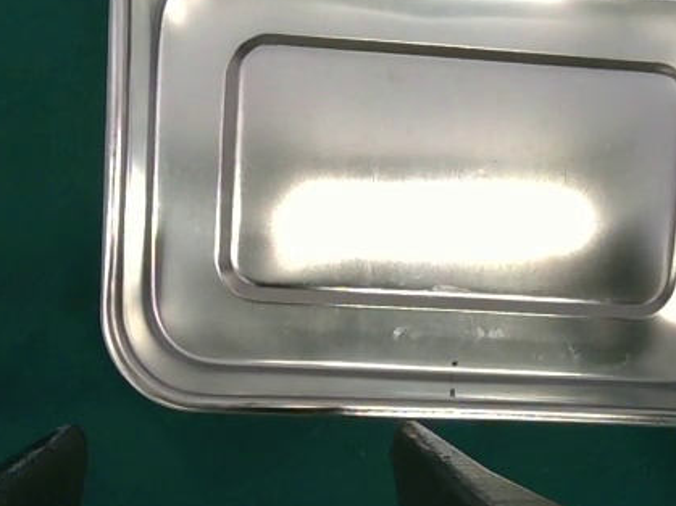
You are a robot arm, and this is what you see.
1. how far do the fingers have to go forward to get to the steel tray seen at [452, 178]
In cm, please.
Still 12.2 centimetres.
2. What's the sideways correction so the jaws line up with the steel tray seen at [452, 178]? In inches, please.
Looks like 3.0 inches right.
